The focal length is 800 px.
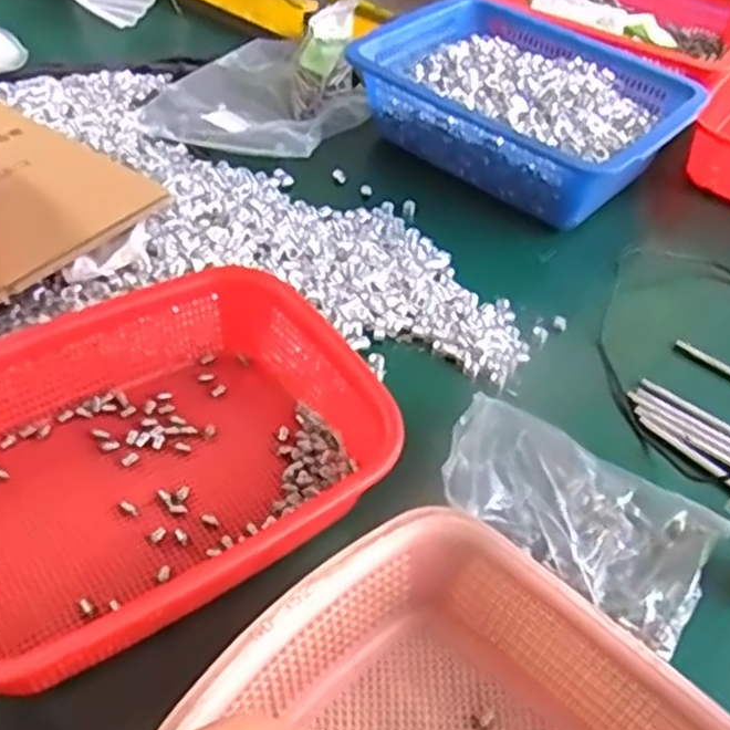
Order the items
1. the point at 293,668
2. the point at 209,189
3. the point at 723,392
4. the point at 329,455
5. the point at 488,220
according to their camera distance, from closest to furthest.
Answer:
the point at 293,668
the point at 329,455
the point at 723,392
the point at 209,189
the point at 488,220

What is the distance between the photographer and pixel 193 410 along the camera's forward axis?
563mm

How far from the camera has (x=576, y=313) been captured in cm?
69.9

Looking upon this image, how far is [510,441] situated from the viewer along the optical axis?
0.518 m

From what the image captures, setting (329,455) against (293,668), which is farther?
(329,455)

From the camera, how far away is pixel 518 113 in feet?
2.629

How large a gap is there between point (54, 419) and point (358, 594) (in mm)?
250

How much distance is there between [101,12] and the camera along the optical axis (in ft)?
3.326

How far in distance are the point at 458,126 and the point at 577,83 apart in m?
0.157

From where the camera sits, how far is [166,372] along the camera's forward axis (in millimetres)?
590

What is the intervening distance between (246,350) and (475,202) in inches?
14.95

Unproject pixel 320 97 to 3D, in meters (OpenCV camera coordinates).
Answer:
(-0.049, -0.292, 0.876)

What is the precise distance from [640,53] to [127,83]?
56.6cm

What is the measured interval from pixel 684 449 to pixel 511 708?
247 mm

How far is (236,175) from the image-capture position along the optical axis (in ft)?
2.558

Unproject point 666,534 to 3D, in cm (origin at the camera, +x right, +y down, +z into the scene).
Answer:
(20.3, 11.4, 53.9)

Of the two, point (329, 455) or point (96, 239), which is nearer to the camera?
point (329, 455)

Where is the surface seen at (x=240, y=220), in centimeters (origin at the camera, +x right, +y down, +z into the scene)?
(-11.0, -12.8, 71.4)

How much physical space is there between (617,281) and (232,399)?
1.173ft

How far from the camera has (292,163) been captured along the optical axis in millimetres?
804

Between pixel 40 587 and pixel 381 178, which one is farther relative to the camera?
pixel 381 178

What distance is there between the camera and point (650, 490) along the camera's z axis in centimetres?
56.2

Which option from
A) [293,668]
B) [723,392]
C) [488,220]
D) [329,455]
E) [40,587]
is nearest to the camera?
[293,668]
